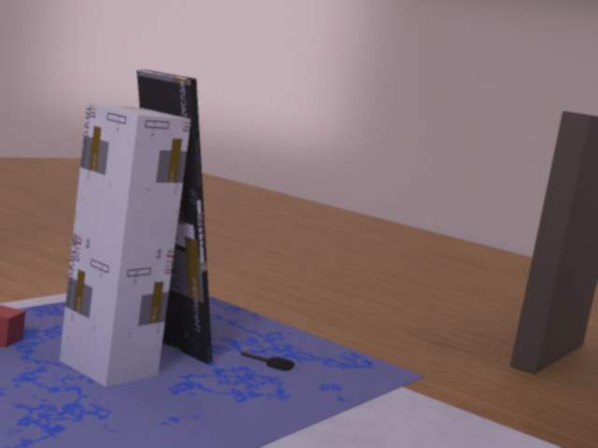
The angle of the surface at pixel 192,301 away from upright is 14°.
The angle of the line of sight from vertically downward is 80°.
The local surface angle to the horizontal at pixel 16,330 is 90°.
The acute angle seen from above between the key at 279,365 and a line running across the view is 20°.
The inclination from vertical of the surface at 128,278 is 0°.
